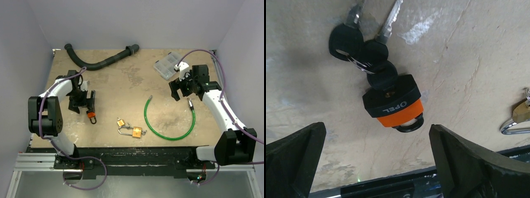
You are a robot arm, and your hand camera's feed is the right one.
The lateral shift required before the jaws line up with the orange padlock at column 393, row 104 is 13 millimeters right.
